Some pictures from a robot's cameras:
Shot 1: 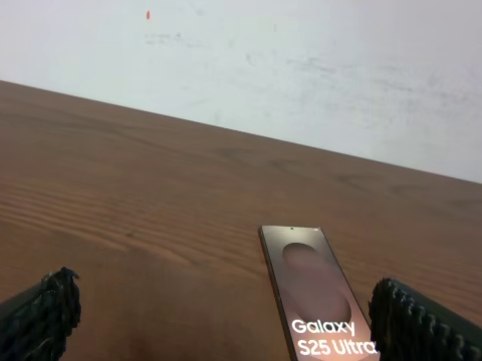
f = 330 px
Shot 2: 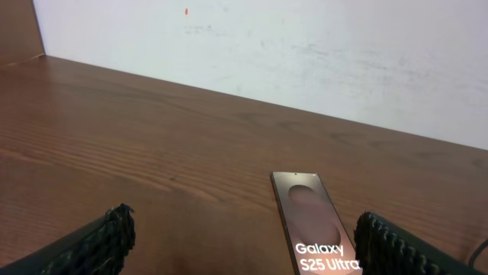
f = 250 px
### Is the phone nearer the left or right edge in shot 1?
right

